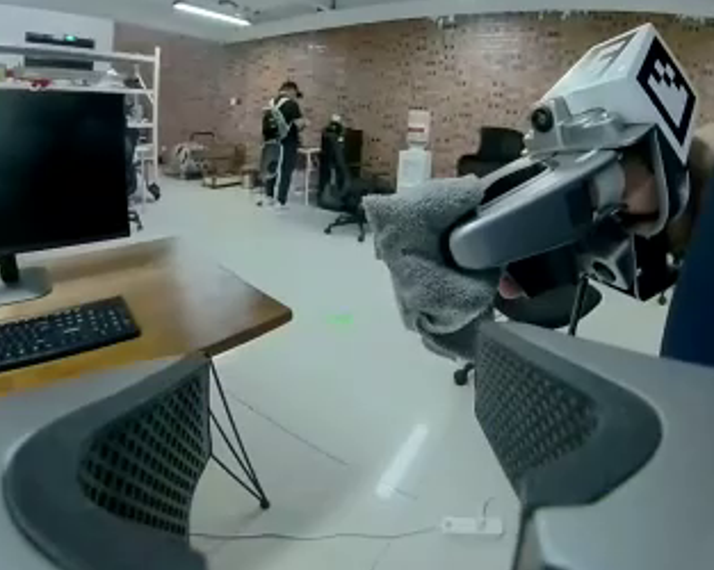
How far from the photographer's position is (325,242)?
322.0 cm

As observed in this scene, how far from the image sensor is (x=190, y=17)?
360.1cm

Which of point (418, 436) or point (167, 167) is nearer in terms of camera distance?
point (418, 436)

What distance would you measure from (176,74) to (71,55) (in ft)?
5.583

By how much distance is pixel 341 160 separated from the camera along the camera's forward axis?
3.059m

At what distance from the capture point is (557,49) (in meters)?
2.655

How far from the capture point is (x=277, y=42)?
4.180 m

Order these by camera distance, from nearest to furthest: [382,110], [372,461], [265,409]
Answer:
[372,461] < [265,409] < [382,110]

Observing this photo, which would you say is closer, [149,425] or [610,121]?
[149,425]

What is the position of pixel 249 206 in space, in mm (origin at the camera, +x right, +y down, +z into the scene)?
(-1337, -931, 4076)

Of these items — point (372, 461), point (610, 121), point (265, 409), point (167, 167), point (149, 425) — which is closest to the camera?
point (149, 425)

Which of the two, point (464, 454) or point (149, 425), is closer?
point (149, 425)

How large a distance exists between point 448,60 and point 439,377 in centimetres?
334.8

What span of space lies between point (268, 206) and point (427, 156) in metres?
2.046

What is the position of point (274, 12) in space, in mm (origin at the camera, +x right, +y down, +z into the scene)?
(-1295, -4128, 4061)

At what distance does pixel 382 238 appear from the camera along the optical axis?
173 millimetres

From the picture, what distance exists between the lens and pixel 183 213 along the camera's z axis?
358.9cm

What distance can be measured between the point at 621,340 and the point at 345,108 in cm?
385.5

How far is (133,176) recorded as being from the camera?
2.887 m

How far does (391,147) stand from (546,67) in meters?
1.996

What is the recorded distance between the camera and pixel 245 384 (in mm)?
1578

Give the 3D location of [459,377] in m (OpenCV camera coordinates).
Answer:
(0.464, 0.437, 1.623)

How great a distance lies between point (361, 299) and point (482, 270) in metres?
2.171
